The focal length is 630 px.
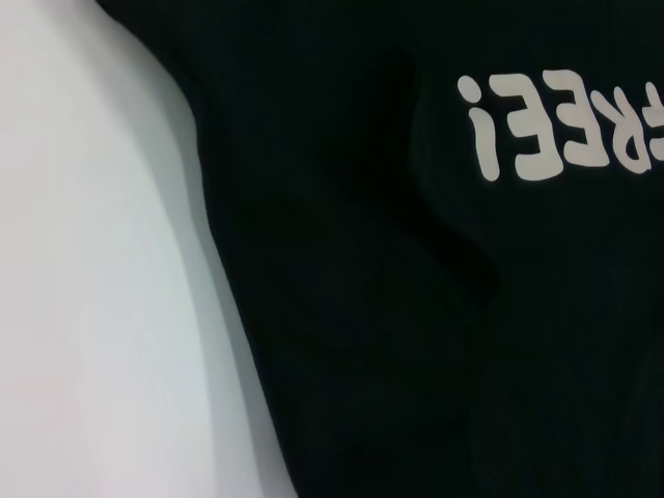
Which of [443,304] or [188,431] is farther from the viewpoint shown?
[443,304]

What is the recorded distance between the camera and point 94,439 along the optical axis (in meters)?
0.172

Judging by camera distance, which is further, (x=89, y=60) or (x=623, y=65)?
(x=623, y=65)

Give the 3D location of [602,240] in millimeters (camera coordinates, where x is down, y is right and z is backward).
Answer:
(-6, 131, -300)

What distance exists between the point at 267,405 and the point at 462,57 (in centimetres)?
18.1

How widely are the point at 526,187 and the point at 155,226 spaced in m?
0.169

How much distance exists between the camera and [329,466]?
19.9 centimetres

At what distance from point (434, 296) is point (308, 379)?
0.207ft

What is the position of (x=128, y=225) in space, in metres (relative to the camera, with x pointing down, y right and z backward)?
(-0.008, -0.060, -0.193)

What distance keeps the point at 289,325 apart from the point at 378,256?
45 millimetres

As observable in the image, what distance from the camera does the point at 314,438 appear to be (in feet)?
0.654

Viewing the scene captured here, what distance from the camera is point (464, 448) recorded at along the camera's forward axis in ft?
0.741

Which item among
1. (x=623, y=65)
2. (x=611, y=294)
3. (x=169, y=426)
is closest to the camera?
(x=169, y=426)

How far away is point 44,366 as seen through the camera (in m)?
0.171

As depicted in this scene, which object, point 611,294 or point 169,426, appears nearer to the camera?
point 169,426

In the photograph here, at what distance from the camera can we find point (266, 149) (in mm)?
217

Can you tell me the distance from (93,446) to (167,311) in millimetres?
42

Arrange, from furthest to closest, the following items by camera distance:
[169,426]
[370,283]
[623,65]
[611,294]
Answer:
[623,65]
[611,294]
[370,283]
[169,426]

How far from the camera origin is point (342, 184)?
23.0cm

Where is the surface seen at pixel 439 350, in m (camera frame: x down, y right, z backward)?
(0.036, 0.042, -0.232)

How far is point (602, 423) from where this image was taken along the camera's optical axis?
263 mm

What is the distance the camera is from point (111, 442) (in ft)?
0.571

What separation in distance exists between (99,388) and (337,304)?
8.0 centimetres
